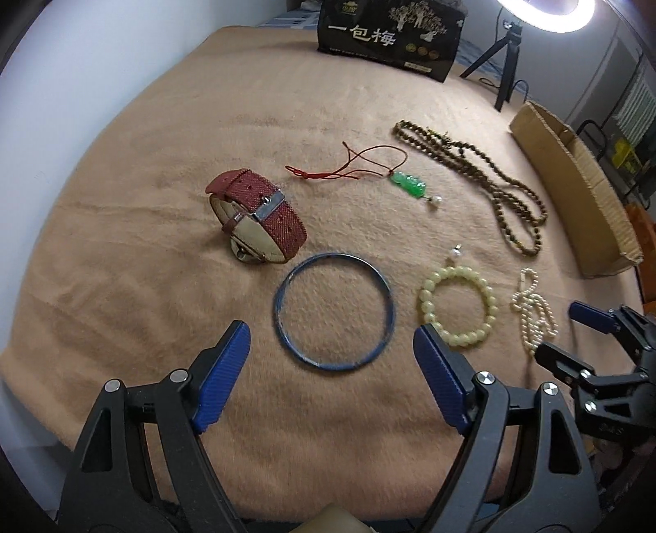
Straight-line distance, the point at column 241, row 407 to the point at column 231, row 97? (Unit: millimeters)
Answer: ~297 mm
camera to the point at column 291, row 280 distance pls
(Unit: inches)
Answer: ~5.9 in
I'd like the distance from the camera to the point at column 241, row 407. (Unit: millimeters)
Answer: ~113 mm
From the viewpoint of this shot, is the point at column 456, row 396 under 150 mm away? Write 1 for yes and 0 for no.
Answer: 1
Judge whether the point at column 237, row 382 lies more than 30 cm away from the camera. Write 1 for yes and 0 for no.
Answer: 0
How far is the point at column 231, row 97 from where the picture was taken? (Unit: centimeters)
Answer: ~23.1 cm
